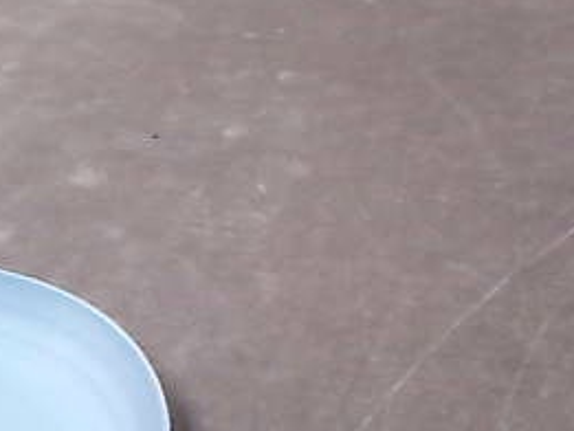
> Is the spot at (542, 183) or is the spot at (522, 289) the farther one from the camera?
The spot at (542, 183).
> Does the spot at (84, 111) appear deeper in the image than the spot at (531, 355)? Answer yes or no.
Yes.
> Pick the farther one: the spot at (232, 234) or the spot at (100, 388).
The spot at (232, 234).
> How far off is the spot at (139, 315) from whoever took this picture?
0.373 metres.
